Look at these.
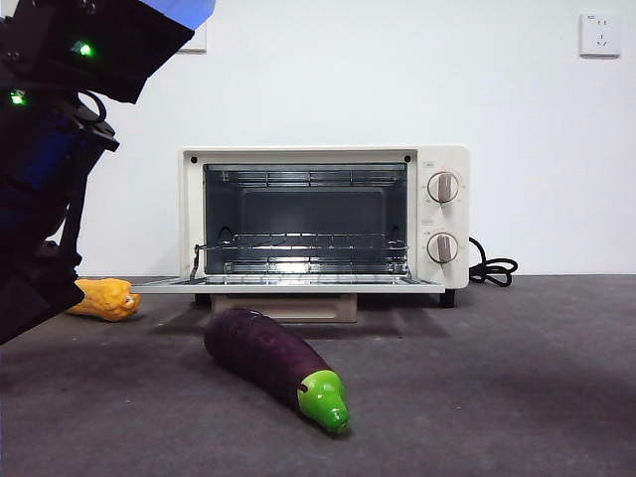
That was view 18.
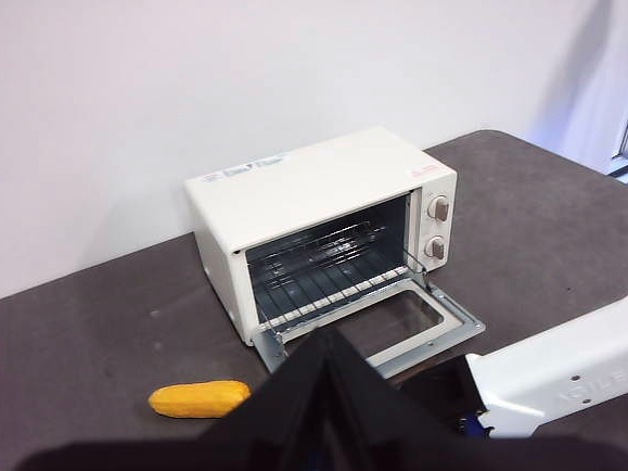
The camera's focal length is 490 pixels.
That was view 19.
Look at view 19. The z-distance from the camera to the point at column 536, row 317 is 73.7 cm.
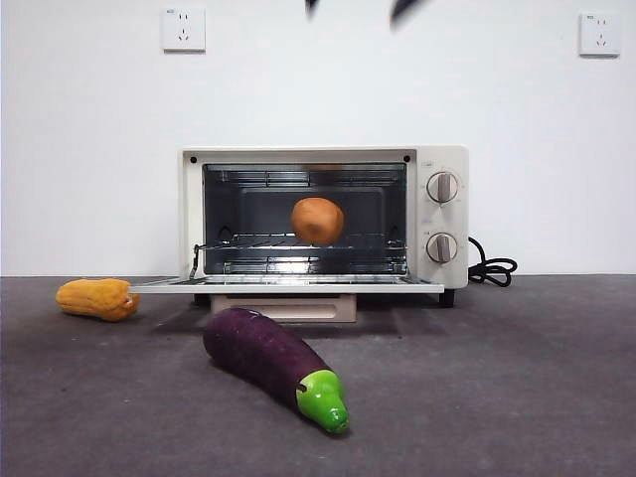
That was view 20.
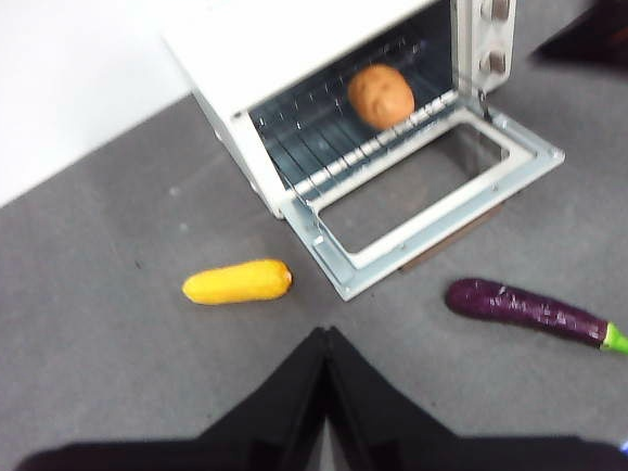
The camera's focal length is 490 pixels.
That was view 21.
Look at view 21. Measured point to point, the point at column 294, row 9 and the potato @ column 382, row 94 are 13.4 cm apart.
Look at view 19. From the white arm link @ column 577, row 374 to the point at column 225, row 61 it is 72.6 cm.
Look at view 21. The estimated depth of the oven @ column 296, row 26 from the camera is 50.9 cm.
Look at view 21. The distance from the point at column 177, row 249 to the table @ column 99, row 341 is 14.6 cm.
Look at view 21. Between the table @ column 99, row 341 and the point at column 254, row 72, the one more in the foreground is the point at column 254, row 72.
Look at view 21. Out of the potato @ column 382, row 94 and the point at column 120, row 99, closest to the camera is the potato @ column 382, row 94.
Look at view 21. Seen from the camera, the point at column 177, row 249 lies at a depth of 65.8 cm.
